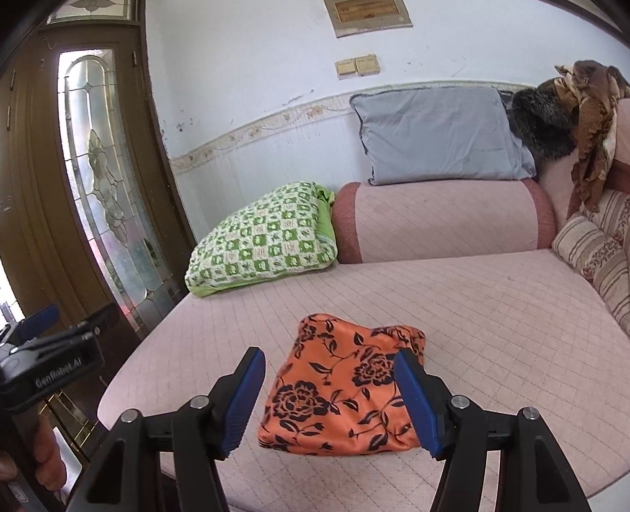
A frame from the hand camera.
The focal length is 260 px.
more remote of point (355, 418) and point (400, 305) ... Point (400, 305).
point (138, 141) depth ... 1002 millimetres.
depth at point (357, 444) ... 240 millimetres.
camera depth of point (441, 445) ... 54 millimetres.
